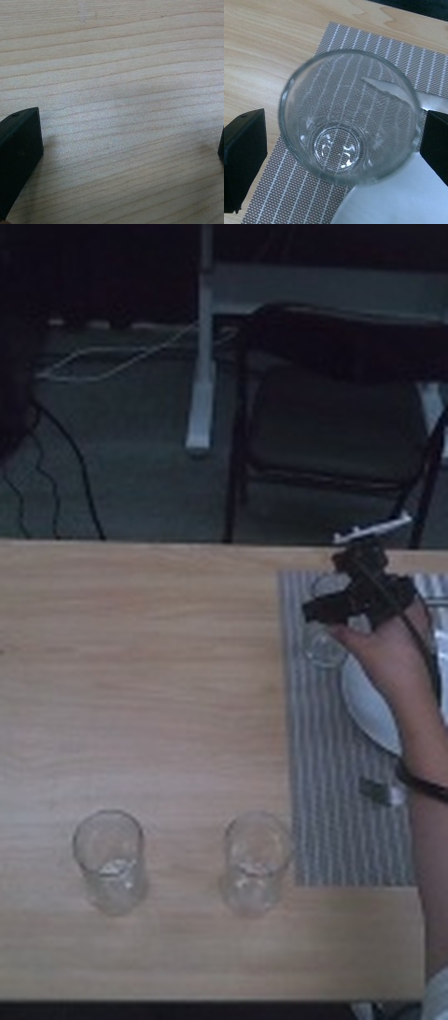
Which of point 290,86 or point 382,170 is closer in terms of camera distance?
point 382,170

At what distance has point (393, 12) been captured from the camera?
0.252 m

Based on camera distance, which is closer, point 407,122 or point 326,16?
point 407,122

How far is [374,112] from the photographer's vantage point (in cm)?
20.7

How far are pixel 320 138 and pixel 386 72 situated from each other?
0.100 meters

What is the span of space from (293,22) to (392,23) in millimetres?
118

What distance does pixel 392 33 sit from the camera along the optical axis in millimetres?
241

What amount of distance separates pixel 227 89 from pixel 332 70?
11.4 cm

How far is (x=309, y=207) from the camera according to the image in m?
0.175

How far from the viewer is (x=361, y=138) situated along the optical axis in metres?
0.197

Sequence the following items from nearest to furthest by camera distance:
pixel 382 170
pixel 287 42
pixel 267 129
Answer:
pixel 382 170 < pixel 267 129 < pixel 287 42

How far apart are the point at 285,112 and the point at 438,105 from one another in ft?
0.501

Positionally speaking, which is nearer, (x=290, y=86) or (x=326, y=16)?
(x=290, y=86)

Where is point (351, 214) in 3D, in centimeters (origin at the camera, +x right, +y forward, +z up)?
(1.2, 16.4, -8.2)

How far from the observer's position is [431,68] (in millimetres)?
228

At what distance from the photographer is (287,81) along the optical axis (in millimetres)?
214

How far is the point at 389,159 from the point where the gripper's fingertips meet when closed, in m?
0.087

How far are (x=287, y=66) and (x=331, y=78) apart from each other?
0.051 m

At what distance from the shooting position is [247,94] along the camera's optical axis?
207mm

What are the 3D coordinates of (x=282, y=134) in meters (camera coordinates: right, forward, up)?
(-0.051, 0.190, -0.021)

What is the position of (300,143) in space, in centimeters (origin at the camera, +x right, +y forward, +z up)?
(-3.4, 19.2, -3.0)

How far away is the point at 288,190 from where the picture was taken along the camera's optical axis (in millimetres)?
178

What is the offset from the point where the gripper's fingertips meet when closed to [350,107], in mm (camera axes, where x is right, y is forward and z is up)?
(13, 94, 11)

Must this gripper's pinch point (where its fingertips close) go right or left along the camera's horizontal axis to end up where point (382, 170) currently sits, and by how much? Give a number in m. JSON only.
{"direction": "right", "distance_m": 0.037}

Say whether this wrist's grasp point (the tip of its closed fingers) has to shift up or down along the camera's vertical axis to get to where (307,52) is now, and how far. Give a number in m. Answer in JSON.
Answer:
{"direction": "up", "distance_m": 0.073}

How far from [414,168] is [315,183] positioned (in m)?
0.087

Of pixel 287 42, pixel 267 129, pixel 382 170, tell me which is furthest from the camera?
pixel 287 42
